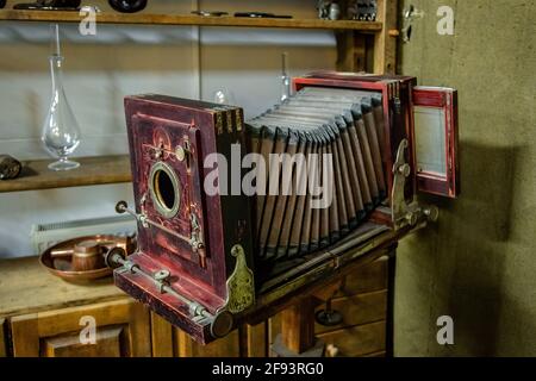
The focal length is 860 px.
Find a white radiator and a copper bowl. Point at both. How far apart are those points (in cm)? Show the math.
White radiator: pixel (80, 230), depth ≈ 220.9 cm
Copper bowl: pixel (66, 251), depth ≈ 206.2 cm
Gap across the image ≈ 4.5 cm
Depth gap = 220.9 − 206.2 = 14.7 cm
Straight-line distance = √(gap across the image² + depth gap²) = √(4.5² + 14.7²) = 15.4 cm
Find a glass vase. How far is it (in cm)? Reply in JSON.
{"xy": [60, 119], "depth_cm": 203.7}
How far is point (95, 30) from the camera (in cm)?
215.0
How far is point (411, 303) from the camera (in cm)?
228.2
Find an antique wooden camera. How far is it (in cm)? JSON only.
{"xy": [287, 172], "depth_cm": 158.4}
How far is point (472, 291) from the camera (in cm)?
206.6
